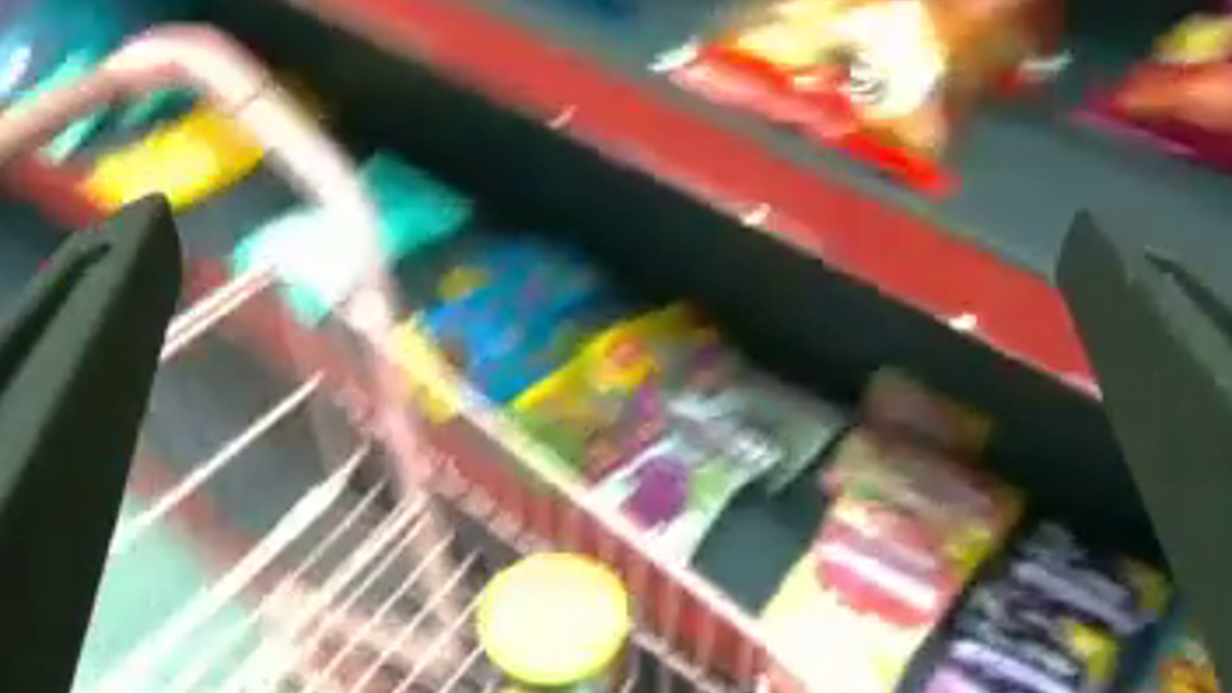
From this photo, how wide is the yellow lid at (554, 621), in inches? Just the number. 2.9
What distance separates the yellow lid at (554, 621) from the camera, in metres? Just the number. 0.551
